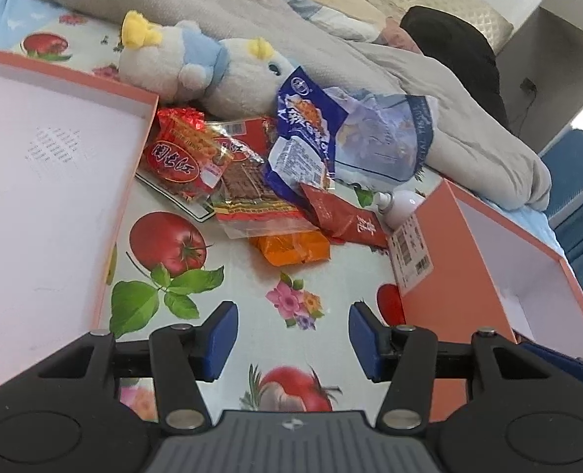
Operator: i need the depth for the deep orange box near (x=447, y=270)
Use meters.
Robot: about 0.354 meters
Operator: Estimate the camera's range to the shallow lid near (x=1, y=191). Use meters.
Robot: about 0.232 meters
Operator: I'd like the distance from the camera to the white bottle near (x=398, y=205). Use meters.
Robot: about 0.465 meters
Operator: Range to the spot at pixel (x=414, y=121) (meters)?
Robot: about 0.486 meters
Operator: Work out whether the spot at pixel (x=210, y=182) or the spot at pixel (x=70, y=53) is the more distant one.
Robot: the spot at pixel (x=70, y=53)
